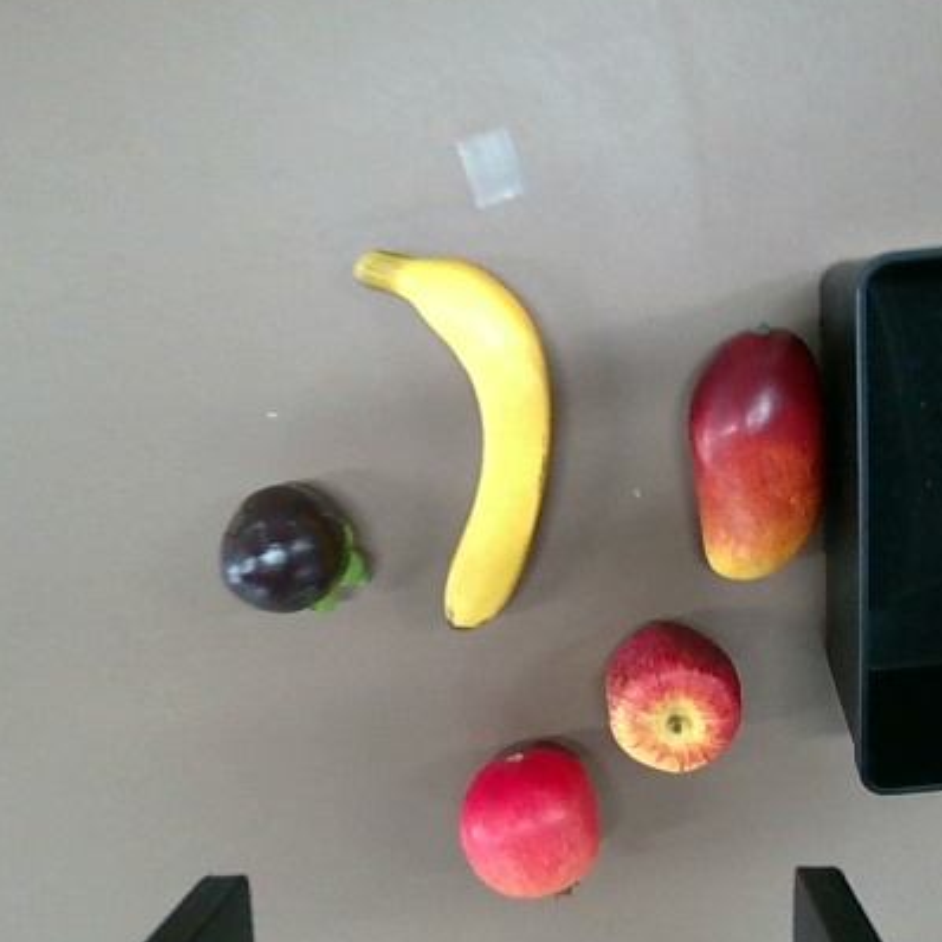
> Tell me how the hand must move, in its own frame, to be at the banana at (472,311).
The move is 4.3 cm left, 14.6 cm up and 26.9 cm forward.
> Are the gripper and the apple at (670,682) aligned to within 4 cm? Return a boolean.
False
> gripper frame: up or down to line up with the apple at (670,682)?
In the gripper's own frame, the vertical direction toward the apple at (670,682) is down.
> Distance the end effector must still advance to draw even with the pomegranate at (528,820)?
30.1 cm from the fingertips.
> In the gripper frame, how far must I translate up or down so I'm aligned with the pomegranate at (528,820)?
In gripper coordinates, the vertical correction needed to align with the pomegranate at (528,820) is 10.6 cm down.
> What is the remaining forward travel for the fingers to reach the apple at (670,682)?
28.2 cm in the pointing direction.
